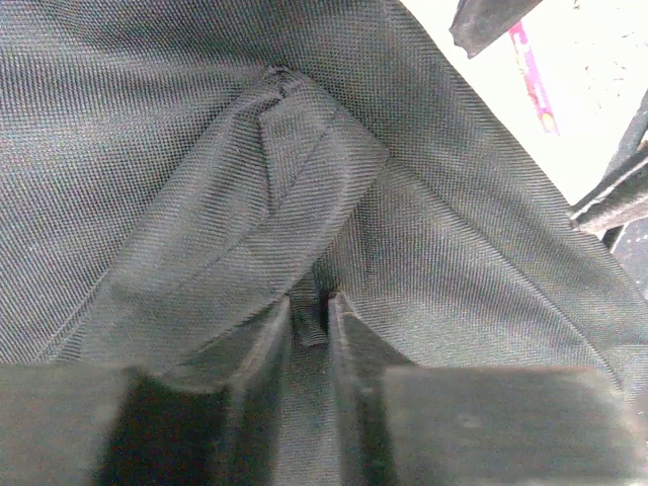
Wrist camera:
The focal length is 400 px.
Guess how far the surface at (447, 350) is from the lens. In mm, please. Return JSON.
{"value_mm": 162}
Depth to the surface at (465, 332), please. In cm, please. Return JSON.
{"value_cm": 16.2}
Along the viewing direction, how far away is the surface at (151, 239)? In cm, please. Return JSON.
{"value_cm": 12.1}
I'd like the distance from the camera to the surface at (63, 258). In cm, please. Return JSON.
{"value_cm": 12.2}
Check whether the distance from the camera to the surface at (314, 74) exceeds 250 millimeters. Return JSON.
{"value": false}
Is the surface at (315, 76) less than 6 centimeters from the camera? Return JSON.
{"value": false}
